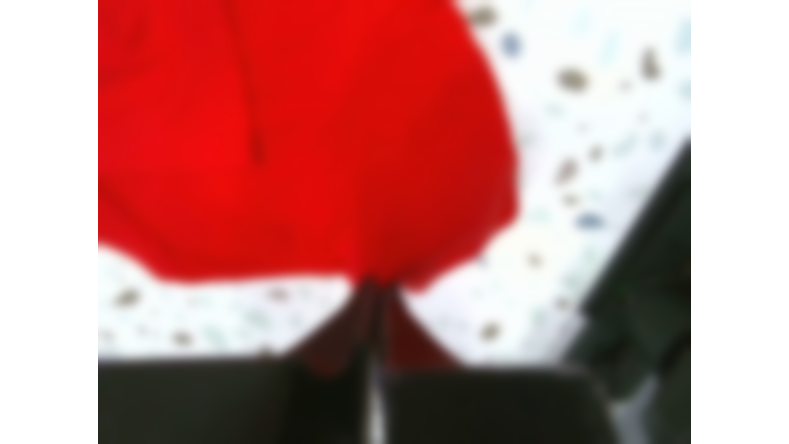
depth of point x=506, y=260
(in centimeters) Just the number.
28.7
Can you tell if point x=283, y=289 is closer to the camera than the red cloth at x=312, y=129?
no
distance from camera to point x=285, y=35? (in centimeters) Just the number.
23.2
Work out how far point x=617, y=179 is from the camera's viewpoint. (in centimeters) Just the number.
25.6
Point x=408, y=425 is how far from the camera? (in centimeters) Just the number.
3.0
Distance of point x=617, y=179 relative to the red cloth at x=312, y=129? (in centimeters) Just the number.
22.0
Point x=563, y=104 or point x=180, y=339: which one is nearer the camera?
point x=563, y=104
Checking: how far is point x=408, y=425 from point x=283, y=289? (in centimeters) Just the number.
30.4
